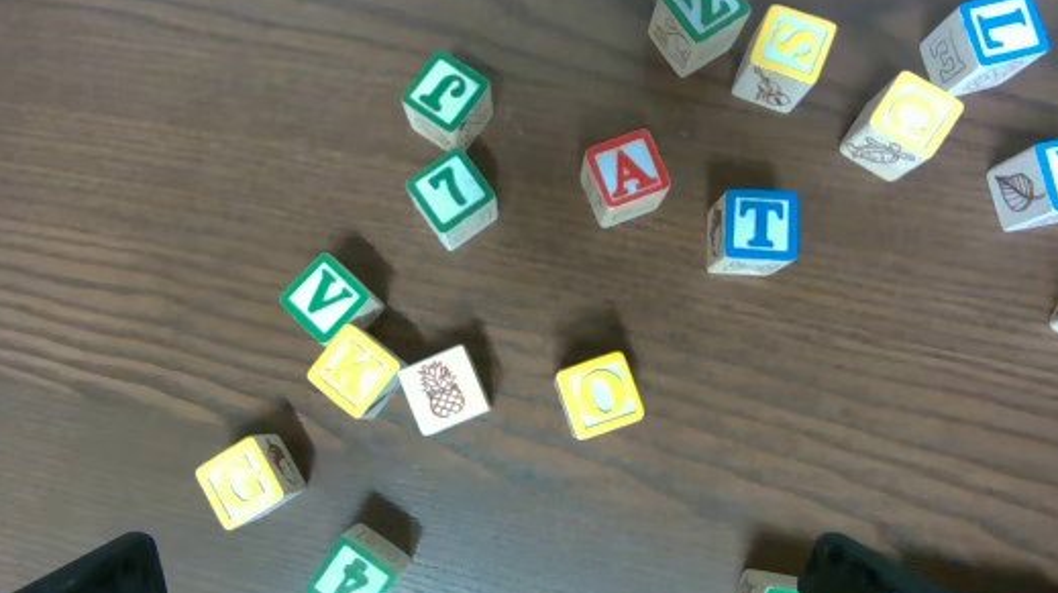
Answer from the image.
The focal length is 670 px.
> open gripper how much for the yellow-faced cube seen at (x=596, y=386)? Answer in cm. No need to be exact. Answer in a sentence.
The real-world width of the yellow-faced cube seen at (x=596, y=386) is close to 3 cm.
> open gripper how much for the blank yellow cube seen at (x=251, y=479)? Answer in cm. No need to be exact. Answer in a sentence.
The real-world width of the blank yellow cube seen at (x=251, y=479) is close to 4 cm.
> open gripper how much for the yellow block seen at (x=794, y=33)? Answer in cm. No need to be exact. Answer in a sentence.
The real-world width of the yellow block seen at (x=794, y=33) is close to 3 cm.
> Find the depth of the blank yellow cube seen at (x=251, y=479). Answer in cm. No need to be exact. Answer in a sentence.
Relative to the camera, the blank yellow cube seen at (x=251, y=479) sits at a depth of 28 cm.
